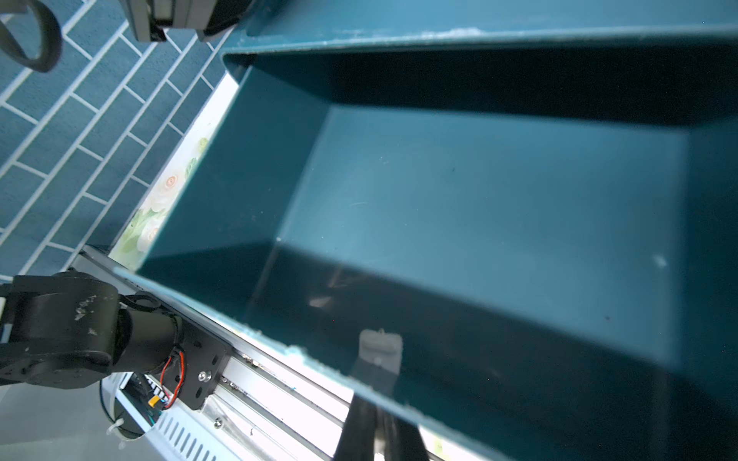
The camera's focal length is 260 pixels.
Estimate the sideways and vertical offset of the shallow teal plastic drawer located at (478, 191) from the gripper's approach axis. 48 millimetres to the right / 52 millimetres up
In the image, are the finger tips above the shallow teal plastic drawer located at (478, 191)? no
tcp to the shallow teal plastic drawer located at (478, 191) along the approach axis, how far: ~53 millimetres
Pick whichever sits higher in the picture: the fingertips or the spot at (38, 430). the fingertips
